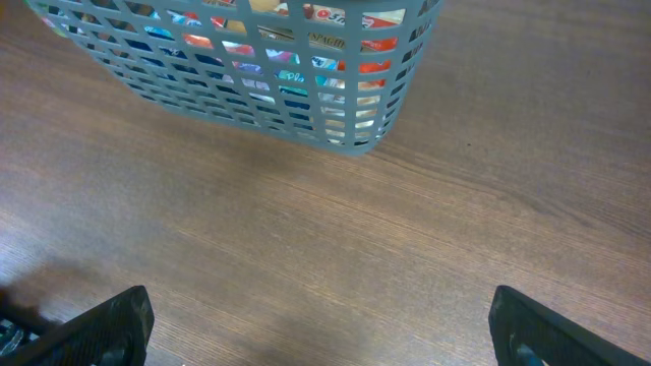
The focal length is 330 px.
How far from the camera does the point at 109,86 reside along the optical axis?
1.632 ft

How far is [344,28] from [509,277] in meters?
0.312

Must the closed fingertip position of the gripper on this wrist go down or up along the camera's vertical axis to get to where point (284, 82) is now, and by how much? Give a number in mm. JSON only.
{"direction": "up", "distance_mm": 120}

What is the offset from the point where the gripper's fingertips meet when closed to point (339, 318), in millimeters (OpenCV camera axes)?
(18, 111, 255)

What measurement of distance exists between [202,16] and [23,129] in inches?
16.98

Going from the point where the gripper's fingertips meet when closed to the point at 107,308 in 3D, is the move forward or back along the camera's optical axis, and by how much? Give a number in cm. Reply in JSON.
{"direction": "back", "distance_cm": 1.8}

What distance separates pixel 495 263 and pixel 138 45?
426mm

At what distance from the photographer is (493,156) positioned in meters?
0.410

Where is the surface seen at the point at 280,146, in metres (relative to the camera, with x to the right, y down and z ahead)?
(-0.056, -0.046, 0.436)

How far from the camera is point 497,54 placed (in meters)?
0.471

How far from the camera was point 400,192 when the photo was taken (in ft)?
1.313

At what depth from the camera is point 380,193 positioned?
40.1 cm

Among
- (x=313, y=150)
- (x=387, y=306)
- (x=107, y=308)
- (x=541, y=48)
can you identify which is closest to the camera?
(x=107, y=308)

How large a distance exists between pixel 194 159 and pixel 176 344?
0.730 ft

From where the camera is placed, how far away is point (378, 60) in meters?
0.229

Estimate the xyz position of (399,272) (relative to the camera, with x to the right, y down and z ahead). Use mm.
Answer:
(85, 101, 364)

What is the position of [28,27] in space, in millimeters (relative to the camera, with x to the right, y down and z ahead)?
(-502, -263, 560)

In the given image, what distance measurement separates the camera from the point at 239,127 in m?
0.452

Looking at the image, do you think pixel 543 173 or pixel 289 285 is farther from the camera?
pixel 543 173

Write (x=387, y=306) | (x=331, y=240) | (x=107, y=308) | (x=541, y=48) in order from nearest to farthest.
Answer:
(x=107, y=308), (x=387, y=306), (x=331, y=240), (x=541, y=48)

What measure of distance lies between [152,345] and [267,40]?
1.098ft

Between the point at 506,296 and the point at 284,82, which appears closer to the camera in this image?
the point at 506,296

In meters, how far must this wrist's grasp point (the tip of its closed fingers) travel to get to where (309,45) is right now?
0.183

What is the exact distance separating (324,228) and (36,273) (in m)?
0.351

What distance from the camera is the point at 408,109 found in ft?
1.460

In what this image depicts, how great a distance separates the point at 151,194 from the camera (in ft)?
1.387

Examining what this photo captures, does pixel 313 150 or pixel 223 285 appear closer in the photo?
pixel 223 285
